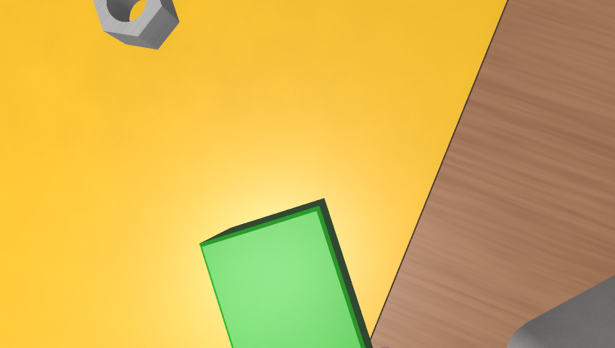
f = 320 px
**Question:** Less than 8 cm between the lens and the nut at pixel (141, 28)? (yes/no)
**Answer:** no

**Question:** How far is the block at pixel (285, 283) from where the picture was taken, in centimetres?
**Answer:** 12.2

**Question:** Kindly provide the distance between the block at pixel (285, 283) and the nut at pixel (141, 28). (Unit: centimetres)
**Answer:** 13.6

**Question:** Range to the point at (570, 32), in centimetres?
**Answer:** 14.7

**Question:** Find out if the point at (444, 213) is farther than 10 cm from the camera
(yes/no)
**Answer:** yes

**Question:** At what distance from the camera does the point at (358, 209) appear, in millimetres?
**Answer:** 160

